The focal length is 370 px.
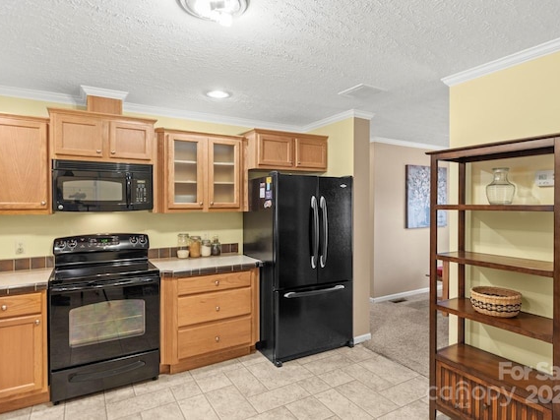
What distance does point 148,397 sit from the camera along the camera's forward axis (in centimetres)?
285

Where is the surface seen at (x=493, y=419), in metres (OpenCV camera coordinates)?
(1.28, 1.25, 2.16)

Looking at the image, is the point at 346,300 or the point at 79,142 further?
the point at 346,300

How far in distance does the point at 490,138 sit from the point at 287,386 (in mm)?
2479

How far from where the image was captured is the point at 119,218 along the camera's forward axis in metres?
3.60

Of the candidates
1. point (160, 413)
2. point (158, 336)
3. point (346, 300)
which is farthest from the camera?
point (346, 300)

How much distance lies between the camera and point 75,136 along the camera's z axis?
307cm

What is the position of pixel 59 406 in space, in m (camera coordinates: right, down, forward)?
(-1.64, 1.46, 2.74)

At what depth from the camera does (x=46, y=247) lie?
10.9ft

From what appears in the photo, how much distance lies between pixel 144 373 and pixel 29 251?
1.48m

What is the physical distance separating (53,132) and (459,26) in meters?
3.03

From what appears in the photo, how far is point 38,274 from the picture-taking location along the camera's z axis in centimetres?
302

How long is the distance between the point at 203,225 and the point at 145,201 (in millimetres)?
823

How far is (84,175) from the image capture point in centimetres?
311

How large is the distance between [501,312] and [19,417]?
10.9 feet

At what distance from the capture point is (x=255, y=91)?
10.7 feet

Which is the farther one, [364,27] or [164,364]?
[164,364]

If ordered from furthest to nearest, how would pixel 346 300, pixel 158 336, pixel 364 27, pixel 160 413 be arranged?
pixel 346 300, pixel 158 336, pixel 160 413, pixel 364 27

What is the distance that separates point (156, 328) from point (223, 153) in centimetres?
179

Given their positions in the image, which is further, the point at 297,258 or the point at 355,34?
the point at 297,258

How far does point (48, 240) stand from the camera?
332 centimetres

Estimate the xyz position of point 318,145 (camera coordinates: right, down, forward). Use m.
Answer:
(0.44, -0.74, 4.16)

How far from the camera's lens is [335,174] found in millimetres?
4163
